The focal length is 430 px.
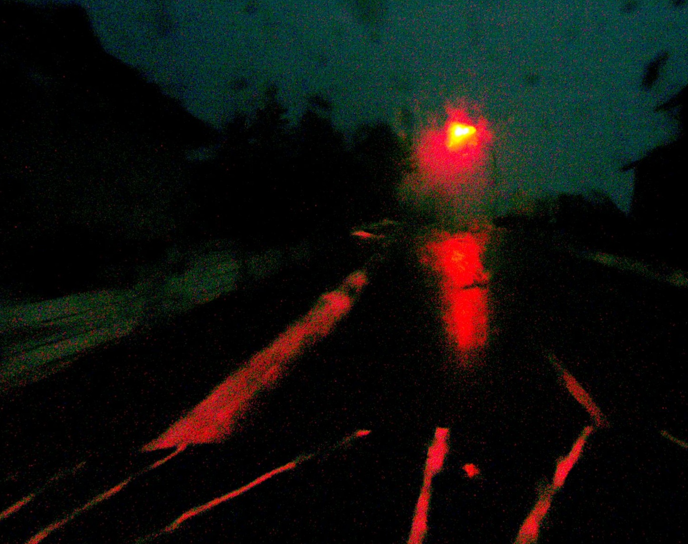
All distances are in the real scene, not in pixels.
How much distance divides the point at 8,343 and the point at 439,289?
629 cm

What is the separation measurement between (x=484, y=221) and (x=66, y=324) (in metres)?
32.6

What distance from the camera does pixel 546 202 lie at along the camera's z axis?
3369cm

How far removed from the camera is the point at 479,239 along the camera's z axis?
1991 cm

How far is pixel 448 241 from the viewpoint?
19758 millimetres

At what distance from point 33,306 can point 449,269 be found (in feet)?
26.9

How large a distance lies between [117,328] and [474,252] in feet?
36.0

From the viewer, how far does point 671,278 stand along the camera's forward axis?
7263 millimetres

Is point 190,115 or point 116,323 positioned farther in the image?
point 190,115

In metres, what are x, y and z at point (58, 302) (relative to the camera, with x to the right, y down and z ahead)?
(-4.85, 0.45, 9.10)

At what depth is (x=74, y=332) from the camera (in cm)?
631

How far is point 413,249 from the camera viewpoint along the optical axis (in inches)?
685

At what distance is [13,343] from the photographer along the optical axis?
6.07m

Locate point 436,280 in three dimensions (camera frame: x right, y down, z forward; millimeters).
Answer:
(2088, 231, 9662)

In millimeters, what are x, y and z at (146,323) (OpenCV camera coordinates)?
(-2269, 579, 5988)

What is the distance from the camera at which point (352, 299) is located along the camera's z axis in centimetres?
812

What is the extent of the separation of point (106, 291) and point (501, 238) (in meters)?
16.1

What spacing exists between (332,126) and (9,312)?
1686 inches

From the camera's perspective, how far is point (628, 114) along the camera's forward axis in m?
1.34
